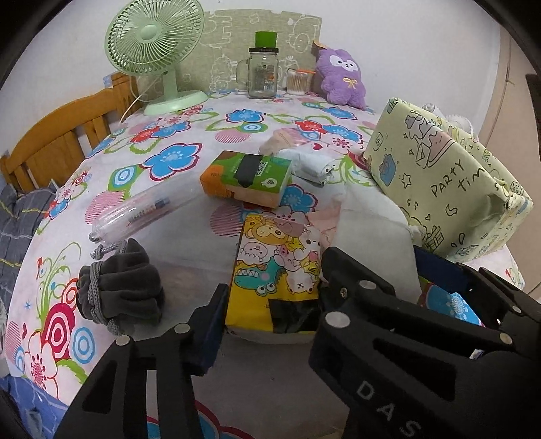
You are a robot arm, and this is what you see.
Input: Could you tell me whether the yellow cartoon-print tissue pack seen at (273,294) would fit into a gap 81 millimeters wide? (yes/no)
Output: Yes
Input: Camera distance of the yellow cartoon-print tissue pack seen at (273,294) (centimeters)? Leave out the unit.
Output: 10.1
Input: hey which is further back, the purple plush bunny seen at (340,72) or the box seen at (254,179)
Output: purple plush bunny
